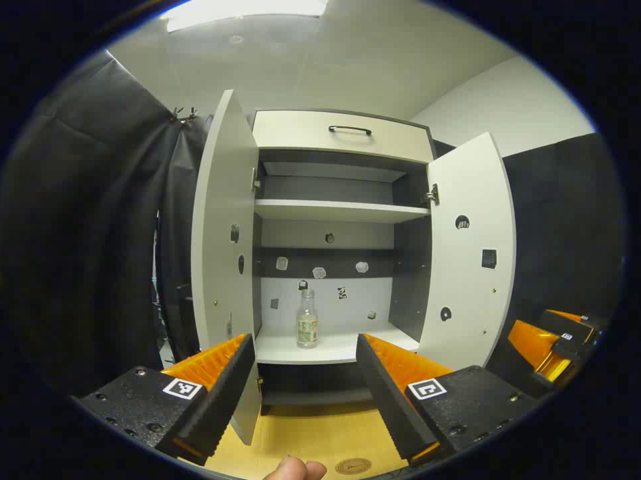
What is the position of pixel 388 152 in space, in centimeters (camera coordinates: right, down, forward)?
(18.1, -25.8, 49.4)

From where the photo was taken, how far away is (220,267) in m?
0.252

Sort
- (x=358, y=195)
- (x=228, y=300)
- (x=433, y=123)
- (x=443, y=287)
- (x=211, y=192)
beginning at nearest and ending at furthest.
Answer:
(x=211, y=192) → (x=228, y=300) → (x=443, y=287) → (x=358, y=195) → (x=433, y=123)

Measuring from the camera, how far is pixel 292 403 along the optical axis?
43.6 cm

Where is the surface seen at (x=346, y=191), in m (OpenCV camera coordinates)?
(0.094, -0.198, 0.751)

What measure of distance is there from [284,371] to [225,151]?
774mm

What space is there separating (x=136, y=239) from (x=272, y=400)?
760mm

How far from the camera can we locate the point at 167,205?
26.65 inches

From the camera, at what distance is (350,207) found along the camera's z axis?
0.506m

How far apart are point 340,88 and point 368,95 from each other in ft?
0.940

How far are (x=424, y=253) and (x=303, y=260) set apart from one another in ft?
1.297

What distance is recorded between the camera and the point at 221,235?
26.0 cm

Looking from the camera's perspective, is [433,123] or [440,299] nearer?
[440,299]

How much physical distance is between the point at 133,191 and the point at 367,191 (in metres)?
0.859

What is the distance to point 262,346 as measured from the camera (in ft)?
1.688

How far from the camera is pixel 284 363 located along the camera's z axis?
44.1cm

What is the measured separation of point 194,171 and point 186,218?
22.9cm

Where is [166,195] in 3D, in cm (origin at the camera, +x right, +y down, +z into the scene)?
(-61.2, -21.0, 67.6)

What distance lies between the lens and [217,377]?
0.263 feet

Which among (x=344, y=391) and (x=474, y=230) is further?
(x=344, y=391)

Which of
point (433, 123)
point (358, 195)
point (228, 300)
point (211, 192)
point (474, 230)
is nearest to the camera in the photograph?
point (211, 192)

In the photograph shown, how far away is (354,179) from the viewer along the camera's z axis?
75.4cm

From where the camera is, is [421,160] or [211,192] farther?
[421,160]
